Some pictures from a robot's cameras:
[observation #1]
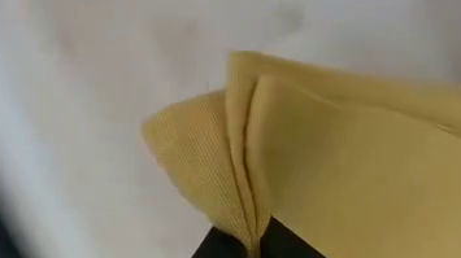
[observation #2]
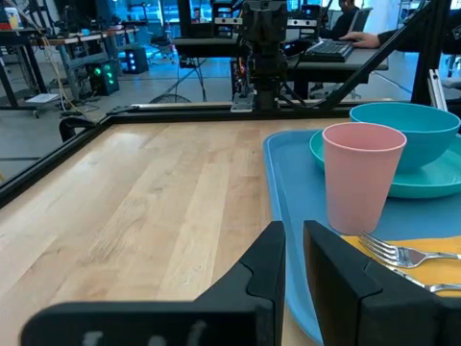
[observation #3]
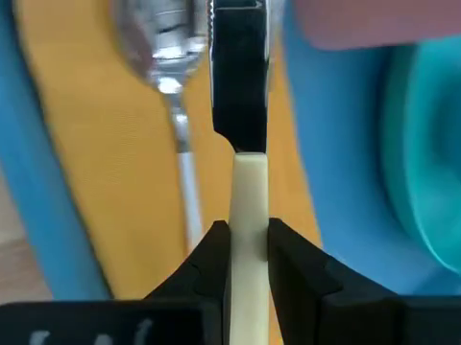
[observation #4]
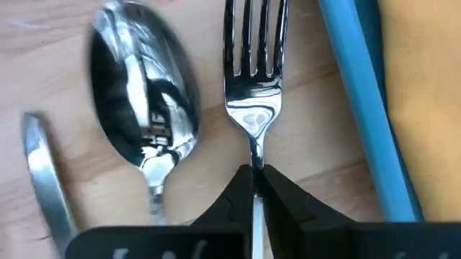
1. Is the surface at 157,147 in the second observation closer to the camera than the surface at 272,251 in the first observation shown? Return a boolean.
false
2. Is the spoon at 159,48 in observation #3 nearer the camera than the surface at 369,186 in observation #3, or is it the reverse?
the spoon at 159,48 in observation #3
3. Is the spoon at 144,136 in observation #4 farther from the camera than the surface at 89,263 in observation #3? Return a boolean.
false
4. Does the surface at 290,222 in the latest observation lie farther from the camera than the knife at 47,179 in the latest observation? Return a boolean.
false
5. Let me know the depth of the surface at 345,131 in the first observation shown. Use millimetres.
approximately 192 millimeters
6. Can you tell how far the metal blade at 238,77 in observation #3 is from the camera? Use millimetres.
approximately 89 millimeters
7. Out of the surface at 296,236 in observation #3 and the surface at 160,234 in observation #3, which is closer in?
the surface at 296,236 in observation #3
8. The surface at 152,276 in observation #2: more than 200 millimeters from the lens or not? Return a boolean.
true
